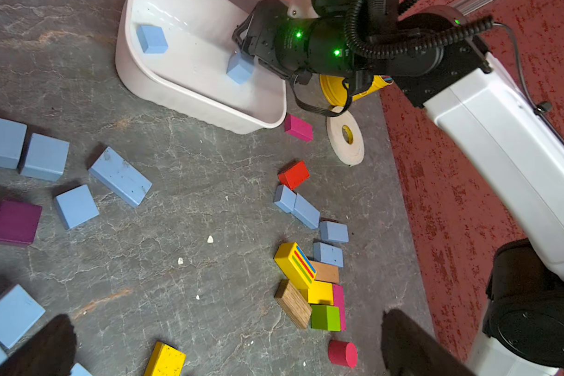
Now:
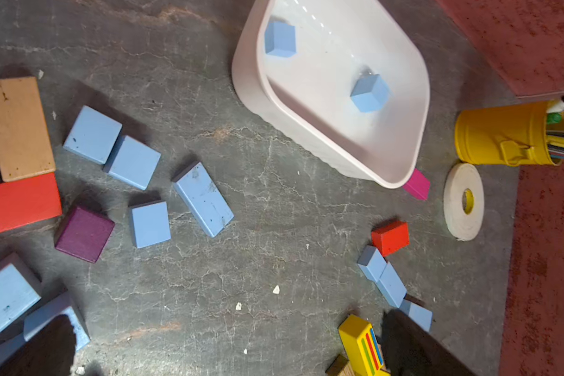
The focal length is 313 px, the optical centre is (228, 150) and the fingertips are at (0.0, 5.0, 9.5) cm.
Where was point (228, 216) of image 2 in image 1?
[147, 185]
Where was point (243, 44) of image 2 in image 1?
[120, 47]
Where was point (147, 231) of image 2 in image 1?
[74, 209]
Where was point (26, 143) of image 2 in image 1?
out of view
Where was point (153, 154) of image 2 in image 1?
[62, 143]
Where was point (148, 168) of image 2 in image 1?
[61, 156]
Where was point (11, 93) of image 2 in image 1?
out of view
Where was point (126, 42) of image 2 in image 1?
[14, 65]
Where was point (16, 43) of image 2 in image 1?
out of view
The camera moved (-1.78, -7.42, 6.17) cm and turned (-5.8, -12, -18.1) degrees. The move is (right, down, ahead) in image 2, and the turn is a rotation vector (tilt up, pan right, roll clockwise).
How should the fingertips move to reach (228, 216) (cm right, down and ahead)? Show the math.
Same point in image 1: (147, 185)
Lens distortion: small
Without the rotation = (147, 185) rotated by (5.8, 12, 18.1) degrees = (212, 137)
Shift in y = 137 - 216 = -79 px
Pixels from centre = 137 - 150 = -13 px
Depth = (focal length * move down - pixels from centre * move ahead) / shift = (313 * (-7.42) - (-13) * 6.17) / (-79) = (-2322.46 - (-80.21)) / (-79) = -2242.25 / (-79) = 28.4 cm
Right of the camera ~ 0.0 cm
Down from the camera ~ 5.6 cm
Offset = (right, down, depth) - fingertips = (0.0, 5.6, 28.4) - (0.0, 5.0, 9.5) = (0.0, 0.6, 18.9) cm
Between the fingers? no
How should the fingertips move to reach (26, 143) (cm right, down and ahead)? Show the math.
Same point in image 1: out of view, so can't triangulate
Depth ~ 19.9 cm
Right of the camera = (x - centre x) * depth / focal length = (26 - 228) * 19.9 / 313 = -12.8 cm
Down from the camera = (y - centre y) * depth / focal length = (143 - 150) * 19.9 / 313 = -0.4 cm
Offset = (right, down, depth) - fingertips = (-12.8, -0.4, 19.9) - (0.0, 5.0, 9.5) = (-12.8, -5.4, 10.4) cm
Between the fingers? no
